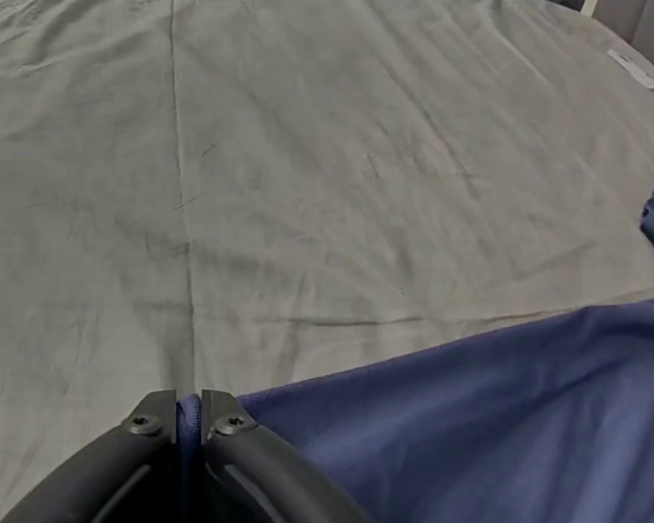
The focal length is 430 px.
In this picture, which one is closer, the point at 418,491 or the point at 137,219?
the point at 418,491

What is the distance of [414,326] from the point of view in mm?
232

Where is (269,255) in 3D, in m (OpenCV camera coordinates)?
(-0.031, -0.003, 0.235)

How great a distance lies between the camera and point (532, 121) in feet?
1.389

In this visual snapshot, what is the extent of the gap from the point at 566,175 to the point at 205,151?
0.329m

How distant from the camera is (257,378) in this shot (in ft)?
0.629

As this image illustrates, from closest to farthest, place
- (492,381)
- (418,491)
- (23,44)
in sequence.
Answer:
(418,491) → (492,381) → (23,44)

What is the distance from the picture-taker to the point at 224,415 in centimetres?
9.4

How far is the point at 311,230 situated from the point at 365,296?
0.167ft

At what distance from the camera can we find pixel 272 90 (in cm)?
33.6

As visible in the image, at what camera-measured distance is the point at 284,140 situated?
0.299 meters

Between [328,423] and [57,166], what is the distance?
0.222m

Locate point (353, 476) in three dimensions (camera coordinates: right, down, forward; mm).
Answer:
(15, 82, 157)

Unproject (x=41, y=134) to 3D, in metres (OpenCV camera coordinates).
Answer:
(-0.197, -0.088, 0.244)

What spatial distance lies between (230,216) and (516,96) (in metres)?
0.384

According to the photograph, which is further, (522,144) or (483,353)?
(522,144)

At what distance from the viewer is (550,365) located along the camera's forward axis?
20.4 centimetres

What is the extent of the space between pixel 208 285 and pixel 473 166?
0.238 meters

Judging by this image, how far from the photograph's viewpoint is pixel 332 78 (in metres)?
0.374

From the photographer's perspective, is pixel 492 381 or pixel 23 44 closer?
pixel 492 381

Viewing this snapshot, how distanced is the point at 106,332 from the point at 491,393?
0.590ft

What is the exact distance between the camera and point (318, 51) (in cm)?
40.4

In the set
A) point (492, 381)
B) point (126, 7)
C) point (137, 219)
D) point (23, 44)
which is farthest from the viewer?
point (126, 7)
